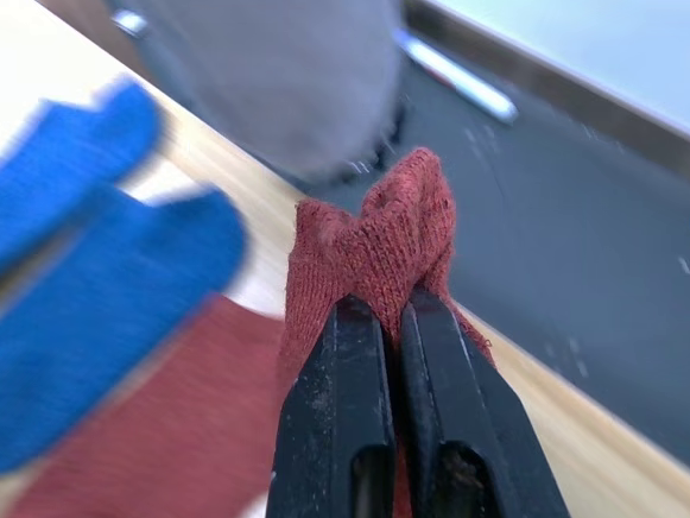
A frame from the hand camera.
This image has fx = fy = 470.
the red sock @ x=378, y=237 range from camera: 89 millimetres
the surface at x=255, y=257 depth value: 268 millimetres
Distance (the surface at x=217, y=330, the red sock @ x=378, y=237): 183 millimetres
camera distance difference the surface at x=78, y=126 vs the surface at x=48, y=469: 79 millimetres
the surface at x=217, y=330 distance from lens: 251 millimetres
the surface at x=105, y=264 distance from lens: 272 millimetres
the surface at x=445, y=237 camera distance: 101 millimetres
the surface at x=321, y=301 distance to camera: 105 millimetres
